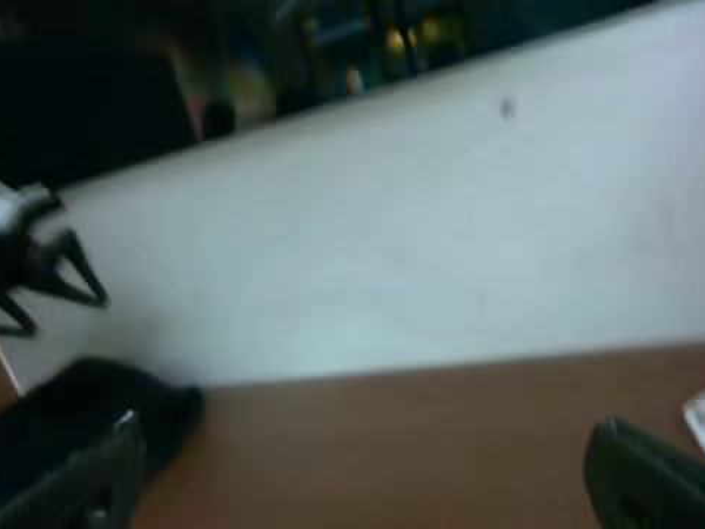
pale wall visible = 1
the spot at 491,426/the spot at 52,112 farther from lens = spot at 52,112
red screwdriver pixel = Not found
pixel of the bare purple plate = Not in frame
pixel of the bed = Not in this picture
